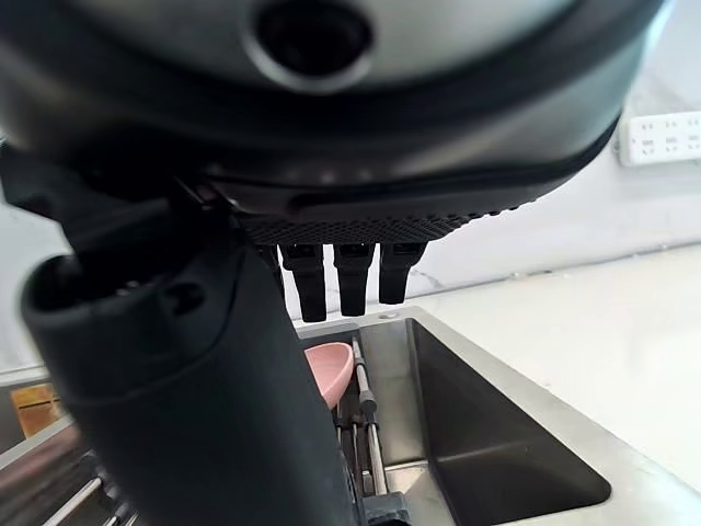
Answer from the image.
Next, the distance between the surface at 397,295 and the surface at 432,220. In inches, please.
Somewhere around 3.6in.
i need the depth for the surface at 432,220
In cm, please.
It's about 7.3cm away.
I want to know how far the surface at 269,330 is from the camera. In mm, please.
The surface at 269,330 sits about 58mm away.
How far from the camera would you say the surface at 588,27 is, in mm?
41mm, roughly.
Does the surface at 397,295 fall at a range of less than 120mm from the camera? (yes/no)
No.
